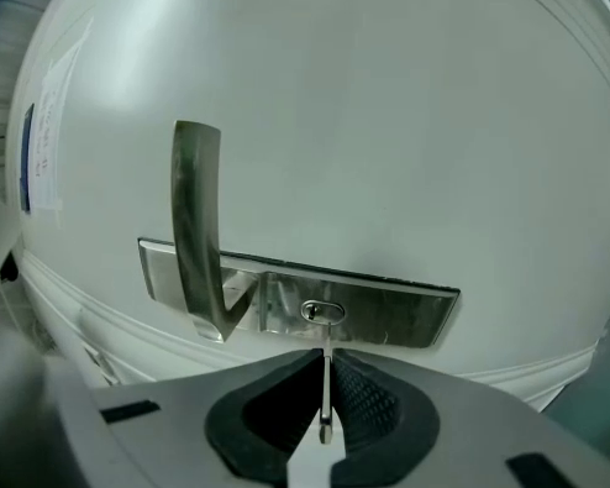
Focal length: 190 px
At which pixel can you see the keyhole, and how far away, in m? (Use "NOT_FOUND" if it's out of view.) x=322, y=311, 0.149 meters
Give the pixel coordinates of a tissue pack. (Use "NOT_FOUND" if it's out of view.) NOT_FOUND
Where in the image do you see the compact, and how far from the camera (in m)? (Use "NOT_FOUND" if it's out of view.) NOT_FOUND
